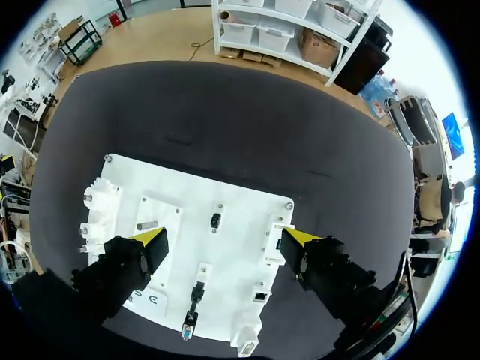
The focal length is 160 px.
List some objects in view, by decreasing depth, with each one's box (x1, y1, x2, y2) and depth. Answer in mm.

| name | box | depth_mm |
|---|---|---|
| brown cardboard box | [219, 48, 240, 58] | 1080 |
| brown cardboard box | [242, 51, 262, 62] | 1079 |
| brown cardboard box | [262, 55, 282, 68] | 1050 |
| white storage shelf | [220, 31, 332, 77] | 962 |
| white task board | [87, 154, 294, 346] | 188 |
| white plastic gear | [83, 178, 119, 212] | 171 |
| metal peg | [136, 221, 158, 231] | 160 |

